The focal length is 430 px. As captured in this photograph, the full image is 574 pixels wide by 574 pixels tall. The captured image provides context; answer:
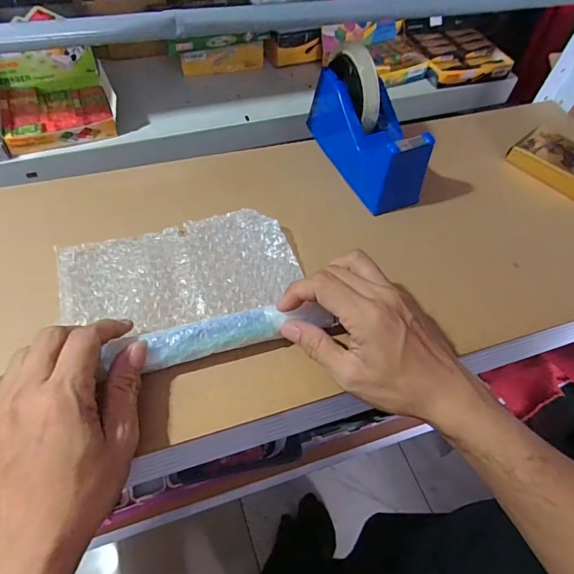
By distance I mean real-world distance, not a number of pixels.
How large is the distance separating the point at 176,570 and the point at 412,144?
35.93 inches

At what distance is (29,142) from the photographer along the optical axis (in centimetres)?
50.3

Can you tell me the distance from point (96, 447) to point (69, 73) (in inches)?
20.04

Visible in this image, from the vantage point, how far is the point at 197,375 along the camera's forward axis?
0.338 meters

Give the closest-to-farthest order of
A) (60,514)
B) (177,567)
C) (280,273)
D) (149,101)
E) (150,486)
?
(60,514) < (280,273) < (150,486) < (149,101) < (177,567)

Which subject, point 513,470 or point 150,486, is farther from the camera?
point 150,486

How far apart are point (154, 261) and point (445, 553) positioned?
1.649ft

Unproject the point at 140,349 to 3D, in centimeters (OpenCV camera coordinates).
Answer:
(-10.4, 4.5, 30.7)

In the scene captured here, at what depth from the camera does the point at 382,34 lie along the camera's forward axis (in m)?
0.702

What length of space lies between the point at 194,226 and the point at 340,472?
0.796m

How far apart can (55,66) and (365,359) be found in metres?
0.541

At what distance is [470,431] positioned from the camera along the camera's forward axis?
29.2 centimetres

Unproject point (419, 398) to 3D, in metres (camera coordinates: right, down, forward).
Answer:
(0.092, 0.077, 0.298)

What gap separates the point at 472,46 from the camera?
69.4cm

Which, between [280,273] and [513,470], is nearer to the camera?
[513,470]

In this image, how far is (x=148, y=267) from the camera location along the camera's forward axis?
38.0cm

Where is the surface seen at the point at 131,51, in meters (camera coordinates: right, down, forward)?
(-0.243, -0.368, 0.672)

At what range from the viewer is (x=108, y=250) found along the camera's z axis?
39.1cm

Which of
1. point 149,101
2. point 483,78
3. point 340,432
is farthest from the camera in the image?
point 483,78

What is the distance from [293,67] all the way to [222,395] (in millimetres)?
545

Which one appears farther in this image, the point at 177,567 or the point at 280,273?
the point at 177,567

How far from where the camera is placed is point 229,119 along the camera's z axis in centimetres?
57.3

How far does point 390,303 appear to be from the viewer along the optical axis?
305 mm
